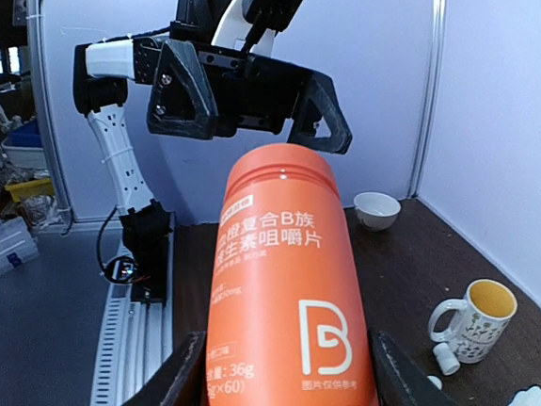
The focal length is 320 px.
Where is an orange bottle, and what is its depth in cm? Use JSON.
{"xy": [288, 344], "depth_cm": 6.9}
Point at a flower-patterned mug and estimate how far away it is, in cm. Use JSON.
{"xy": [471, 345], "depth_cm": 38.0}
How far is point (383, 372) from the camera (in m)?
0.072
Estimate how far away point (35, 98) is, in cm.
56.5
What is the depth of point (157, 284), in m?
0.554
